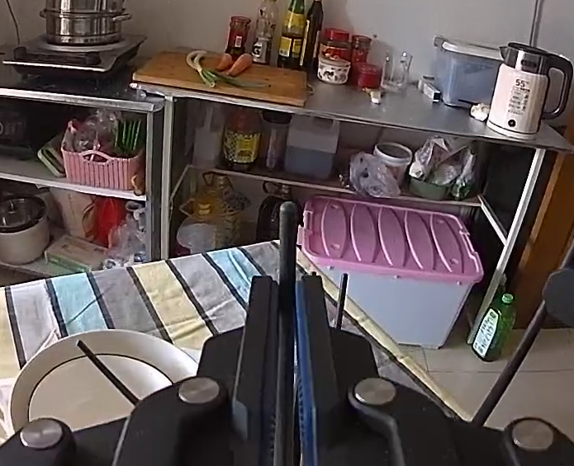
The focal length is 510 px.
[INFO] the point at (34,262) camera depth: 5.0 feet
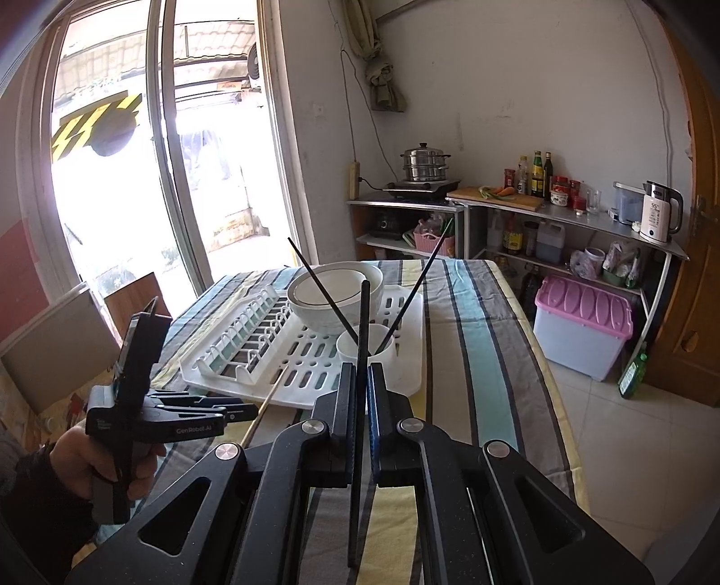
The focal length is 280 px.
[INFO] the point at (569,188) camera depth: 3.4 feet
